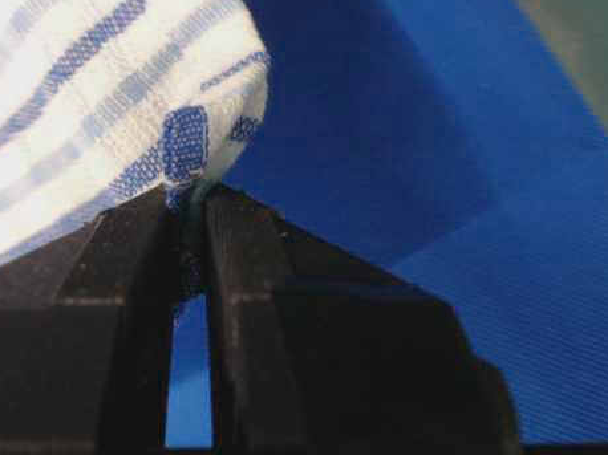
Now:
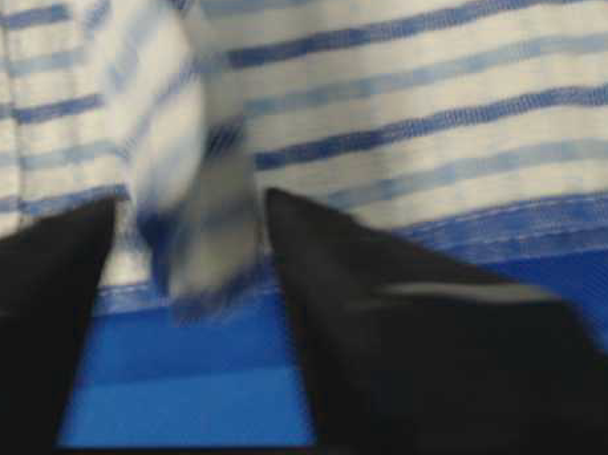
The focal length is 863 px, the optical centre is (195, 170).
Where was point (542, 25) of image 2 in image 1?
out of view
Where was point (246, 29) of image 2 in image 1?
out of view
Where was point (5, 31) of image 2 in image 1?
out of view
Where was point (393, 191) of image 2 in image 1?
out of view
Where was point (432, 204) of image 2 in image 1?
out of view
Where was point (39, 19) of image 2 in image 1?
out of view
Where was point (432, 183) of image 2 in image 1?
out of view
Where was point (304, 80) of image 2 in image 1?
out of view
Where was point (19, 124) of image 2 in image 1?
out of view
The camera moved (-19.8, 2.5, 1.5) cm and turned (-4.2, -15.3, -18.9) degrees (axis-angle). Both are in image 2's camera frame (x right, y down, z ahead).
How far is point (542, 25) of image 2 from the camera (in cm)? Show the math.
Match in image 1: out of view, so can't triangulate
Estimated depth ~ 22.0 cm
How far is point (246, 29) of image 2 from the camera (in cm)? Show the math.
Match in image 1: out of view, so can't triangulate
Estimated depth ~ 23.1 cm
